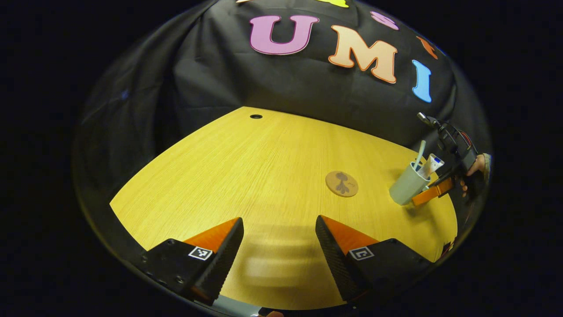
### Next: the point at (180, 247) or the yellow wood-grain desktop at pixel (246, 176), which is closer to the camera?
The point at (180, 247), it seems.

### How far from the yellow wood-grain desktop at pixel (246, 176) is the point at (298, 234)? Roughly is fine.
Straight line: 6 in.

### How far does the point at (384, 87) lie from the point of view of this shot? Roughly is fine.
Somewhere near 17 in.

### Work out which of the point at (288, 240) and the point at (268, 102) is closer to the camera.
The point at (288, 240) is closest.

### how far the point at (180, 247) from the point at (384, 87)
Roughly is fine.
Somewhere around 32 in.

